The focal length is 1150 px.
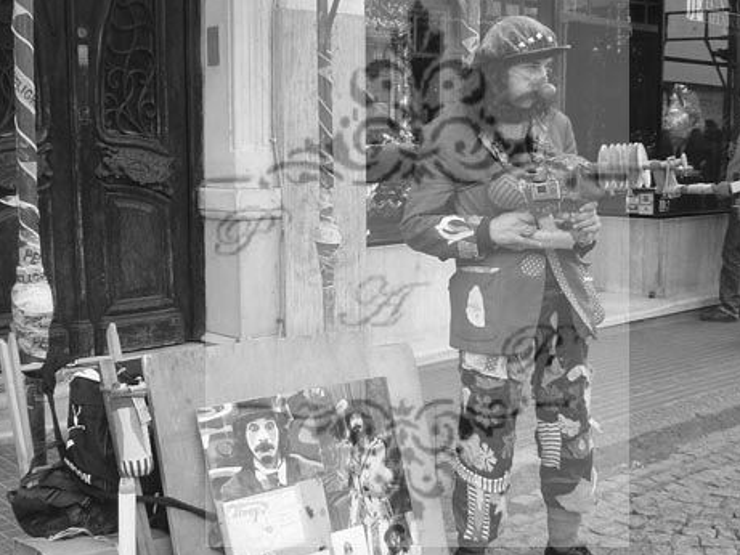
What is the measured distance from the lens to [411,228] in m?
3.73

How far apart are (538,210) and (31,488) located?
5.78 feet

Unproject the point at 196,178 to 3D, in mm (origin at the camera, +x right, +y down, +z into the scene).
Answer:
(-1005, -572, 6728)

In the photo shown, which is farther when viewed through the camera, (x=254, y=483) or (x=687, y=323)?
(x=687, y=323)

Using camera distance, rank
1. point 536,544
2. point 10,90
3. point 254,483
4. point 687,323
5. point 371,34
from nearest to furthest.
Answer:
point 254,483
point 536,544
point 10,90
point 371,34
point 687,323

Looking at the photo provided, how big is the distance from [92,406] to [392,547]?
1019mm

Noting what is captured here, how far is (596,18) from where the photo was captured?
9.44 m

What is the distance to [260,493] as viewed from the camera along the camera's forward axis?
3309 millimetres

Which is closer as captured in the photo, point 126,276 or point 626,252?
point 126,276

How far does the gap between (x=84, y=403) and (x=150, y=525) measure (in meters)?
0.39

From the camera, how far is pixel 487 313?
3.71m

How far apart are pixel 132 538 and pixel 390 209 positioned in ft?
16.3

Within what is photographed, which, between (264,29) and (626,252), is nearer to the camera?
(264,29)

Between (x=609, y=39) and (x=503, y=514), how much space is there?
6.55m

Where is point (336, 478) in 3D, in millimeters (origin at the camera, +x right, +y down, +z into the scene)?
(-103, 613, 3492)

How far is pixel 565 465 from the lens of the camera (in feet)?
12.9

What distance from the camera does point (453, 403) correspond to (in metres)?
5.97

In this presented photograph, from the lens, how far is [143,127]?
21.3 feet

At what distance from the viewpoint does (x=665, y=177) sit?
3.65 meters

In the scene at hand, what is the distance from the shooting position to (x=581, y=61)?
9.35m

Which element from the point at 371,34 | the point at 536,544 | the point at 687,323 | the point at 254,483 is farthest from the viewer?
the point at 687,323

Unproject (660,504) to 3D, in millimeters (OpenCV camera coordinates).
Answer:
(1295, 1012, 5070)

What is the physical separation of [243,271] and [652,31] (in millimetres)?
5013
